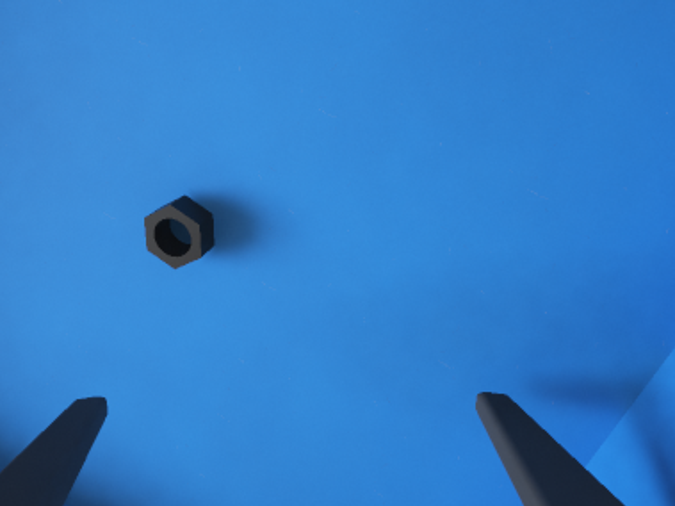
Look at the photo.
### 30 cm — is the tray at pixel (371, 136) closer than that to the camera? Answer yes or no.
Yes

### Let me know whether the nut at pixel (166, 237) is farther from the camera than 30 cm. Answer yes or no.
No

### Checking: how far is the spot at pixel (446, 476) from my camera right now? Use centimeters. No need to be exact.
Maybe 16 cm.

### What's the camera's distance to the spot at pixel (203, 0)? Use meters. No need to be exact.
Approximately 0.12 m.

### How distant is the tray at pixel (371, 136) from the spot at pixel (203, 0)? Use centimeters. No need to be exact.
Roughly 5 cm in a straight line.

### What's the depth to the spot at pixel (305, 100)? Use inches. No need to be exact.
The depth is 5 in.

